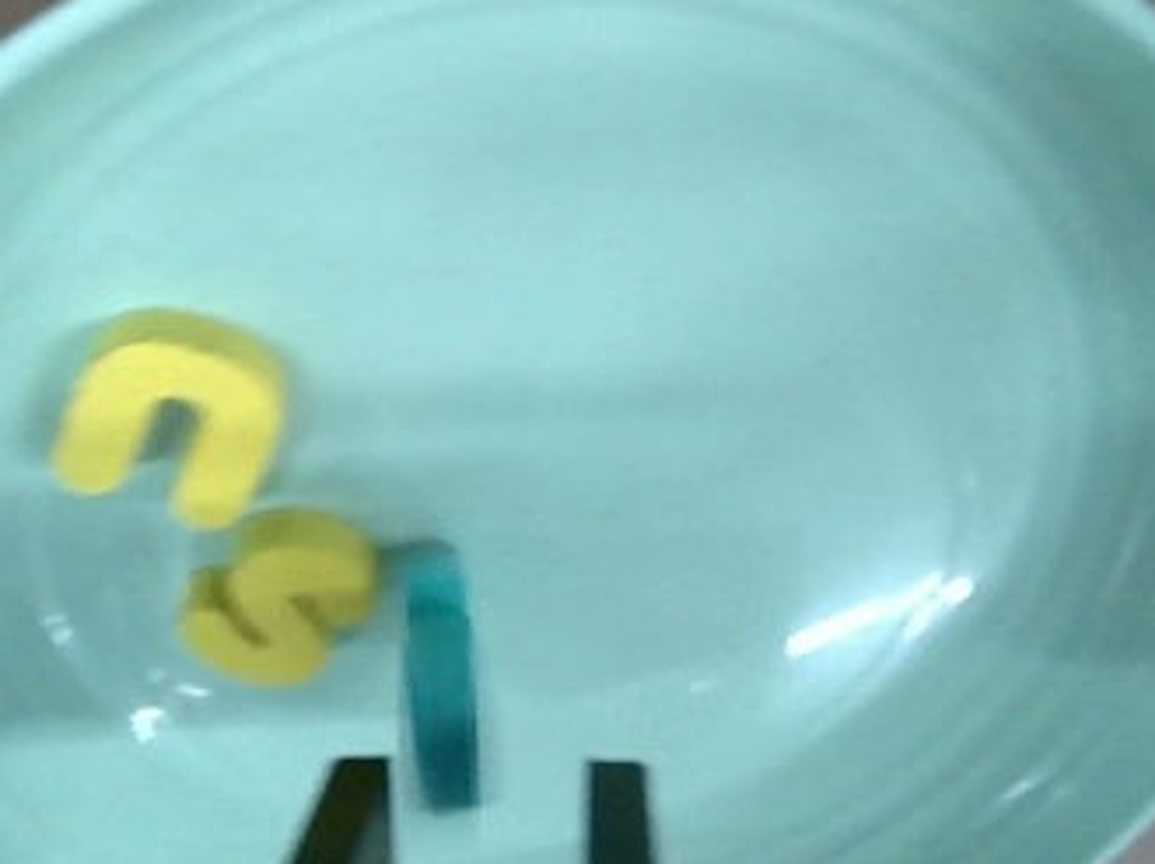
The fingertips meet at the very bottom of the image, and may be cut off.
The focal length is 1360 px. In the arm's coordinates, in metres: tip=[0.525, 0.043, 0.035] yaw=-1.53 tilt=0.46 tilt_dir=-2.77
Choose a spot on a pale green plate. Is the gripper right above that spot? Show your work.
Pale green plate: pixel (859, 208)
Spot straight below the gripper: (487, 774)
Error right in the picture ≈ 0.051 m
Error up in the picture ≈ 0.066 m
Picture right, in the arm's axes = (cos(yaw), sin(yaw)) = (cos(-1.53), sin(-1.53)) = (0.041, -0.999)
Picture up, in the arm's axes = (-sin(yaw), cos(yaw)) = (0.999, 0.041)
Move = error right · picture right + error up · picture up = 0.051 · (0.041, -0.999) + 0.066 · (0.999, 0.041) = (0.068, -0.048) m
Goal = tip + move = (0.525, 0.043) + (0.068, -0.048) = (0.593, -0.005) m
Distance to move = √(0.068² + (-0.048)²) = 0.083 m
Lined up (within 0.02 m)? 0.083 ≥ 0.02, so no
